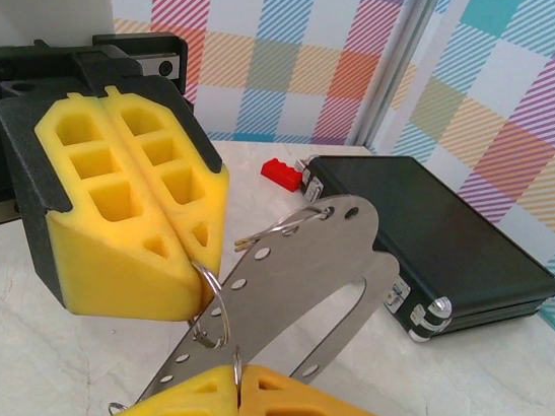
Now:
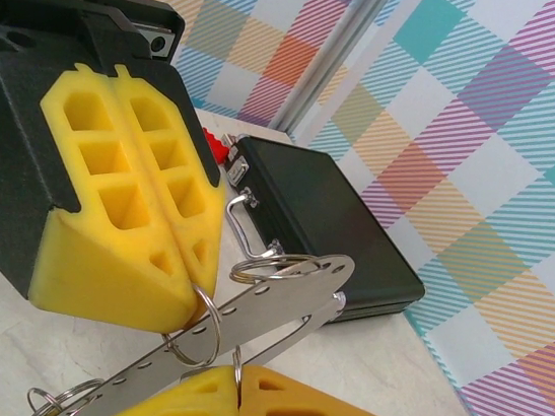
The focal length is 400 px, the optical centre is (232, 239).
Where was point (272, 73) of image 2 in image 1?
[337, 91]
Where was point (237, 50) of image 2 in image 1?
[297, 78]
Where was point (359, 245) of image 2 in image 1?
[461, 244]
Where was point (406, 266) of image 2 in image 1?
[527, 259]
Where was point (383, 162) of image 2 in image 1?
[477, 151]
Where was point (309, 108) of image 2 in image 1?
[384, 115]
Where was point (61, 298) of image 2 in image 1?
moved
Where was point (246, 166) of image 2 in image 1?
[320, 186]
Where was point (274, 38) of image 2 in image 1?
[331, 57]
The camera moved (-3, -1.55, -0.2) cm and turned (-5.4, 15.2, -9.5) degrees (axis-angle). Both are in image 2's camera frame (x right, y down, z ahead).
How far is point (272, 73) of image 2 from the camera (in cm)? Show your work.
Same point in image 1: (337, 91)
Lens distortion: small
Corrected for the turn = (337, 91) rotated by (5.4, -15.2, 9.5) degrees = (257, 65)
Parallax in x = 257 - 272 = -15 px
Pixels from centre = 257 - 232 = 25 px
Depth = (focal length × move right - pixels from centre × move ahead) / parallax = (400 × (-3) - 25 × (-0.2)) / (-15) = (-1200 - (-5)) / (-15) = -1195 / (-15) = 79.7 cm
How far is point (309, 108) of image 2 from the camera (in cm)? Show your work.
Same point in image 1: (384, 115)
Lens distortion: small
Corrected for the turn = (384, 115) rotated by (5.4, -15.2, 9.5) degrees = (295, 100)
Parallax in x = 295 - 309 = -14 px
Pixels from centre = 295 - 232 = 63 px
Depth = (focal length × move right - pixels from centre × move ahead) / parallax = (400 × (-3) - 63 × (-0.2)) / (-14) = (-1200 - (-12.6)) / (-14) = -1187.4 / (-14) = 84.8 cm
